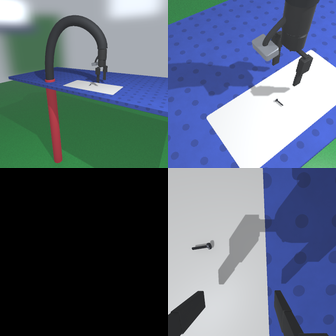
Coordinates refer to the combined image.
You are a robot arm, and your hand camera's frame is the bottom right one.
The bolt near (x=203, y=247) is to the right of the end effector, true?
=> No
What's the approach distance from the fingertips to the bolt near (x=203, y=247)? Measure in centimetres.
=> 2.8
